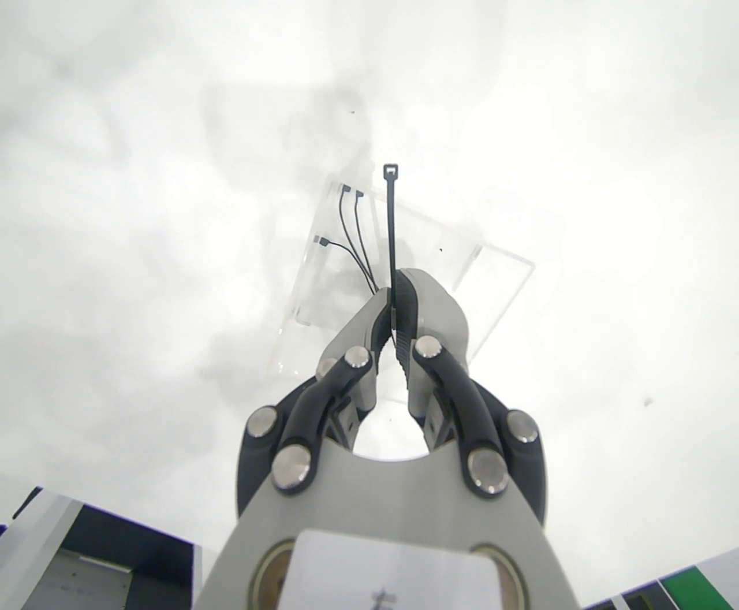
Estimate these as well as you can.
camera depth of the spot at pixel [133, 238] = 13.2 cm.
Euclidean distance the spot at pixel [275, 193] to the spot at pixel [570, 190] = 16.4 cm.
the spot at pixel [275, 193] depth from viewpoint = 13.2 cm.
